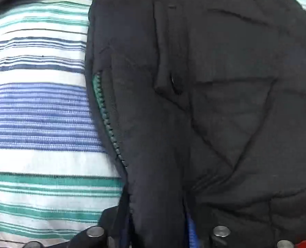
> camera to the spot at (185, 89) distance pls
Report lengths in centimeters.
It's 14.2 centimeters away.
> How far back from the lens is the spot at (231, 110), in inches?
It's 5.5 inches away.
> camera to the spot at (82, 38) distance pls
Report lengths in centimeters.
It's about 16.4 centimeters away.
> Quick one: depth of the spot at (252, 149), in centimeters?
Roughly 13.3 centimeters from the viewpoint.
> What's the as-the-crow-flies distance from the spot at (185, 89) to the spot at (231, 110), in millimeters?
They're about 35 millimeters apart.
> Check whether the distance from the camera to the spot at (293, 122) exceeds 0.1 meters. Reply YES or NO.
YES.
